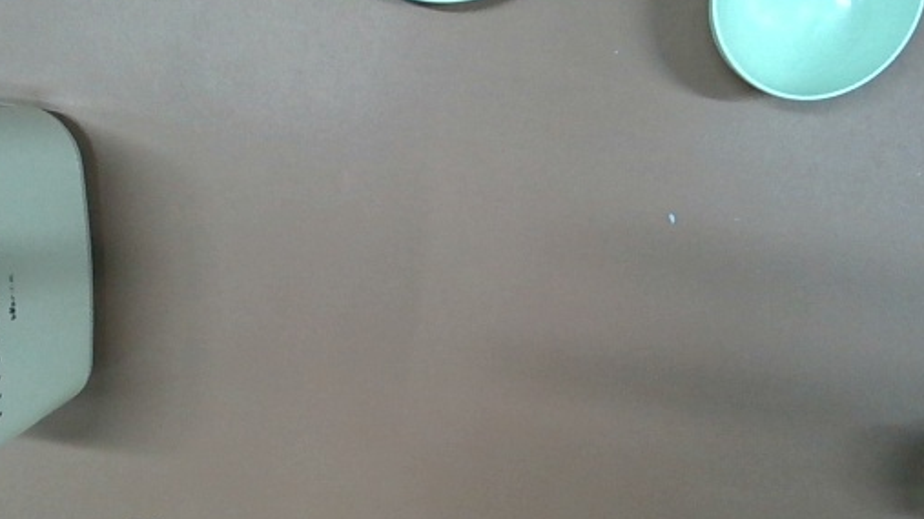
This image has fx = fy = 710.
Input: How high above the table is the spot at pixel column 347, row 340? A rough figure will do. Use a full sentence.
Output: Relative to the table, the height of the spot at pixel column 347, row 340 is 0 cm.
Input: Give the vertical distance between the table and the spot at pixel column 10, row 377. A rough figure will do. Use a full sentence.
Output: Measured up from the table, the spot at pixel column 10, row 377 is at 12 cm.
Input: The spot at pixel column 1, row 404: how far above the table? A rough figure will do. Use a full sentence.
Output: Measured up from the table, the spot at pixel column 1, row 404 is at 13 cm.
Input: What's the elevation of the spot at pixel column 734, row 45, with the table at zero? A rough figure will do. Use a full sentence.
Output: Relative to the table, the height of the spot at pixel column 734, row 45 is 2 cm.
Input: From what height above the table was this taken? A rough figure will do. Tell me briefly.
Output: The lens's height over the table is 56 cm.
